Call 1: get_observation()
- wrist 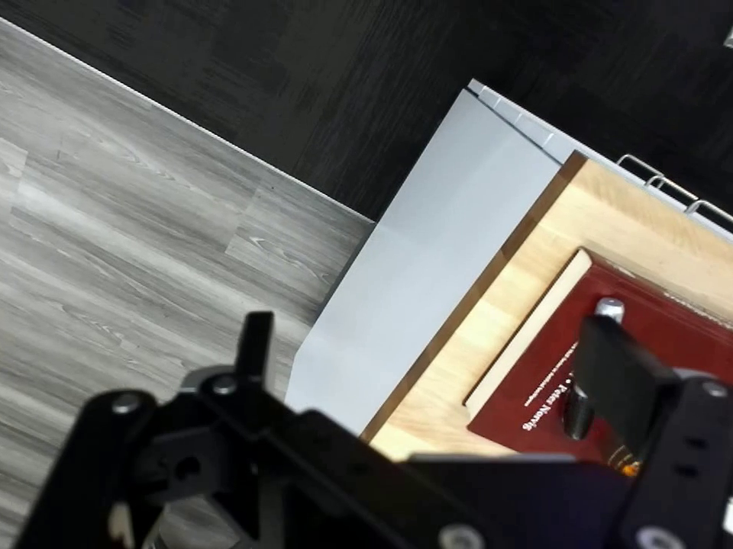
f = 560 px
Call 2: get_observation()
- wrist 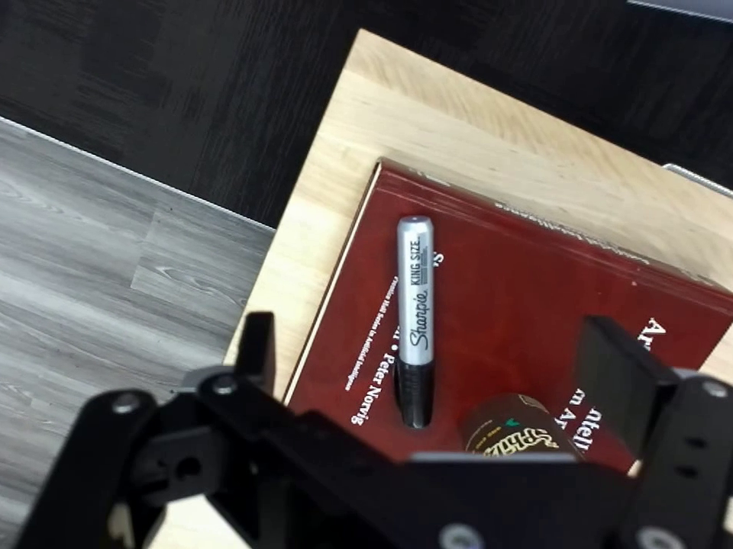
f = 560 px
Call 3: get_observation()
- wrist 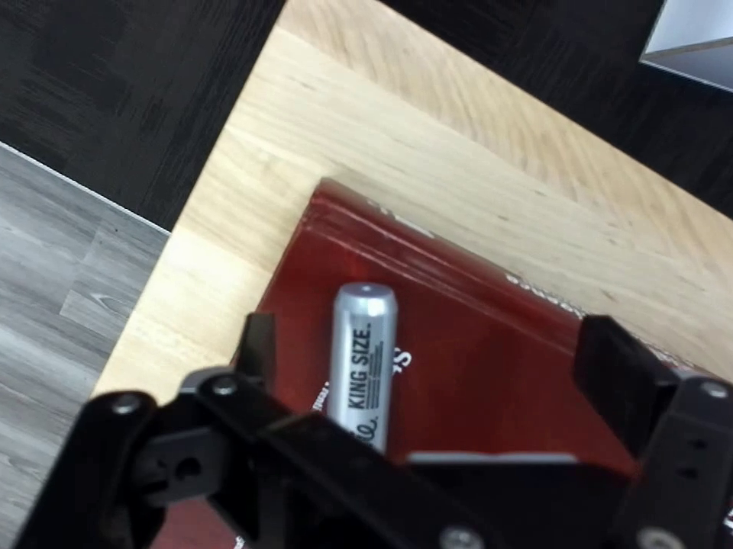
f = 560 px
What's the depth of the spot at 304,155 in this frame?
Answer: 0.218 metres
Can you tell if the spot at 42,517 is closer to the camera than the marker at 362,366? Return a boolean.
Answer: true
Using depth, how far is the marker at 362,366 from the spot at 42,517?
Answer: 0.116 metres
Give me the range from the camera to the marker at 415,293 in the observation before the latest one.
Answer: 0.334 metres
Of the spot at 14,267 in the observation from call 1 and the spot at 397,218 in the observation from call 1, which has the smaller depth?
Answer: the spot at 397,218 in the observation from call 1
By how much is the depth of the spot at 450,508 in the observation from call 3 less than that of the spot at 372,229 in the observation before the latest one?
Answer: 0.265 metres
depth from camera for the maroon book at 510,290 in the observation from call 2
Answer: 0.357 metres
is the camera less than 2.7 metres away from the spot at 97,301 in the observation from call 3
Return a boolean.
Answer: true
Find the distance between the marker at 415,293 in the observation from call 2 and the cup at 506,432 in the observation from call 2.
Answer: 0.100 metres
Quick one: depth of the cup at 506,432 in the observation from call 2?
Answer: 0.343 metres
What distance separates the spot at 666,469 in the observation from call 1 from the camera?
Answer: 0.090 metres
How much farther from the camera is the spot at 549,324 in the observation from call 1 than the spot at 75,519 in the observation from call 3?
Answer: 0.425 metres
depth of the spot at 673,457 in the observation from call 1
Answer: 0.093 metres
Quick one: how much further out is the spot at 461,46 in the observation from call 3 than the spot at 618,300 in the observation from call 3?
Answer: 0.822 metres
